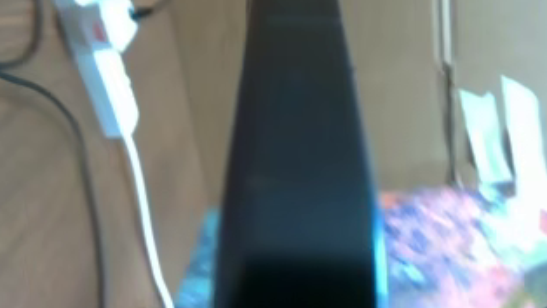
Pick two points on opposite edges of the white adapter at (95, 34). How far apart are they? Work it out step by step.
Actual size ≈ 7.0 cm
Edges: (68, 45), (135, 20)
Apparent size = √((135 - 68)² + (45 - 20)²) = 72 px
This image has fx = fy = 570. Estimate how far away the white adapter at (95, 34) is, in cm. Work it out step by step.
Distance from the camera = focal length · actual size / apparent size = 570 · 7.0 / 72 = 55.4 cm
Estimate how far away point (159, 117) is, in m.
0.816
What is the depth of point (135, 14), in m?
0.569
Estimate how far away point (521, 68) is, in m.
0.901
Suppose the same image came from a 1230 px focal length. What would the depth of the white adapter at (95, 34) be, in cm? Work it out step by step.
Distance from the camera = focal length · actual size / apparent size = 1230 · 7.0 / 72 = 119.6 cm
